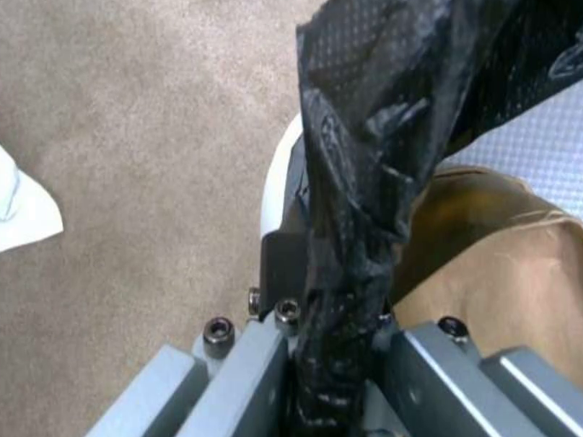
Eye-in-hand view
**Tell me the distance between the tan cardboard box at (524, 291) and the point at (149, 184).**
51.4 cm

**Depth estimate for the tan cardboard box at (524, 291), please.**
14.5 cm

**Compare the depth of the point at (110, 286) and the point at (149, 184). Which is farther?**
the point at (149, 184)

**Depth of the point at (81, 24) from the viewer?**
61.0 cm

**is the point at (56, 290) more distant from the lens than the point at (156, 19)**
no

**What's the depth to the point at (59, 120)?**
52.2 cm

